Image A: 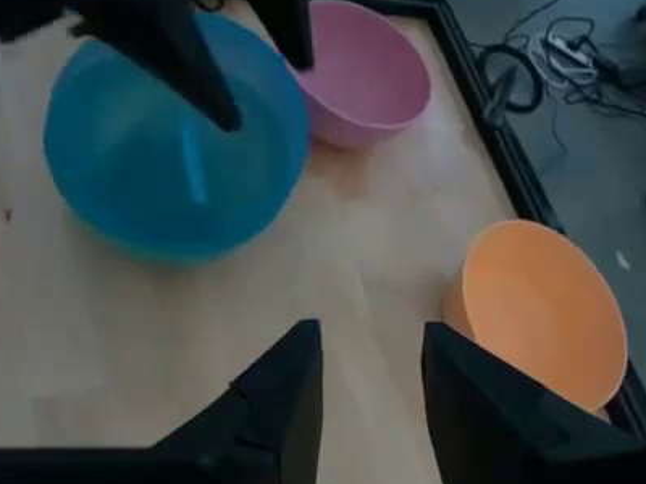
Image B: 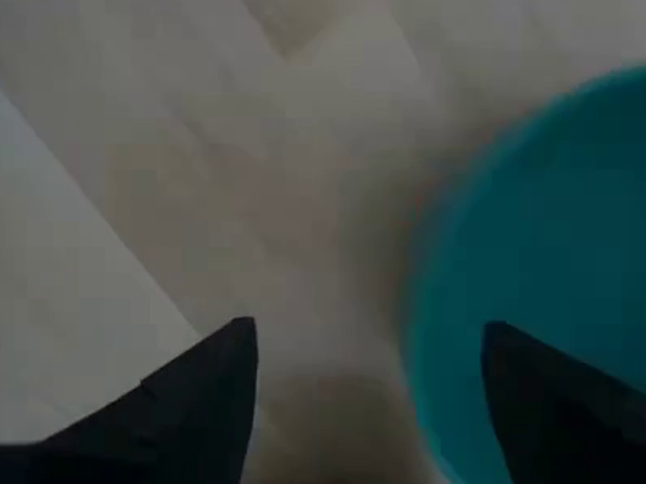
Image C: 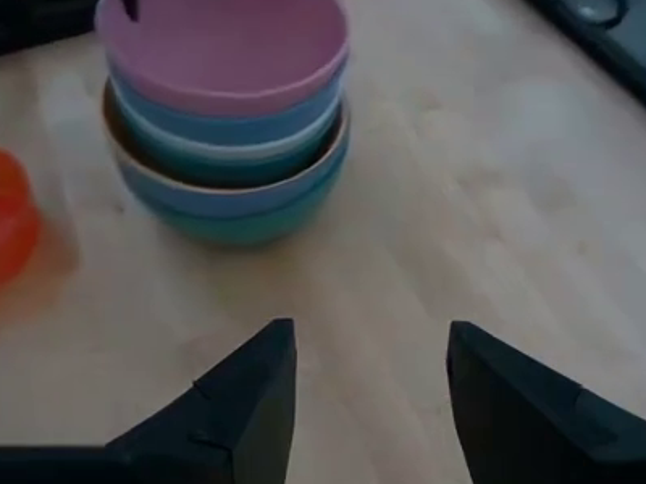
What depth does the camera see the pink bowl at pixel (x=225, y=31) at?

358 millimeters

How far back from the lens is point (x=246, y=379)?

77 millimeters

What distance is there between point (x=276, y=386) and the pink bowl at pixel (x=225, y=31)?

328 millimeters

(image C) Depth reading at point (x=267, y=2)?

357 millimeters

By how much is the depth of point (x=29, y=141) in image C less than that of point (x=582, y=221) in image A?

1358 millimeters

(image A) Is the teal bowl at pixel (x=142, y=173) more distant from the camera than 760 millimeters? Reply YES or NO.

NO

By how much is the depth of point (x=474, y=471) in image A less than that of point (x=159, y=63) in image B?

110 millimeters

